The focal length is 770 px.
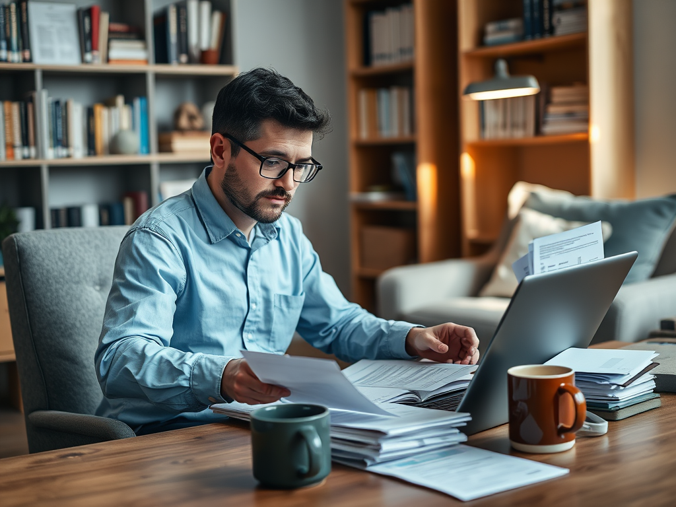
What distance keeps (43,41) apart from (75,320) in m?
2.47

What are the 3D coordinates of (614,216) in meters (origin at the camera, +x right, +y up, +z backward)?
(1.11, 0.15, -3.09)

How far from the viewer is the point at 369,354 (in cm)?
153

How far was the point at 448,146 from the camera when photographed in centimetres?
420

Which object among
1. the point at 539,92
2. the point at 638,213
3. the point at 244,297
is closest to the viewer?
the point at 244,297

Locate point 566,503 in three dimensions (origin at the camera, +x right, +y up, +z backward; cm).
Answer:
(23, -25, -78)

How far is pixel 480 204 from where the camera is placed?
160 inches

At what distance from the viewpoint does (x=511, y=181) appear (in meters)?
4.16

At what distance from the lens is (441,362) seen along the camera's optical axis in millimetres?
1335

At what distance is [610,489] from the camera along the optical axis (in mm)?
812

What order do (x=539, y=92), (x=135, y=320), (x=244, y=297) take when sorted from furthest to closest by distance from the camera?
(x=539, y=92)
(x=244, y=297)
(x=135, y=320)

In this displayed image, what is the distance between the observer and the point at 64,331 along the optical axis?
4.99 feet

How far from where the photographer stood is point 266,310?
61.4 inches

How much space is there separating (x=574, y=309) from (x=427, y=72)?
3.18 m

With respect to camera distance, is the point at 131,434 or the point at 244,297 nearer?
the point at 131,434

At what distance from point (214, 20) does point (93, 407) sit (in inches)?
112

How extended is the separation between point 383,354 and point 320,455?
0.65m

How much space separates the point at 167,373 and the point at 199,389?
0.06 metres

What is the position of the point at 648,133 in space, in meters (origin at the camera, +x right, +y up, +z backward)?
(1.44, 0.56, -3.58)

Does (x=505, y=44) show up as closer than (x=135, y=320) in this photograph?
No

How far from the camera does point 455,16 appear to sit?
4156 millimetres

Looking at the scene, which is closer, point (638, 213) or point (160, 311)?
point (160, 311)

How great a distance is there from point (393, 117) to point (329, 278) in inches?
108
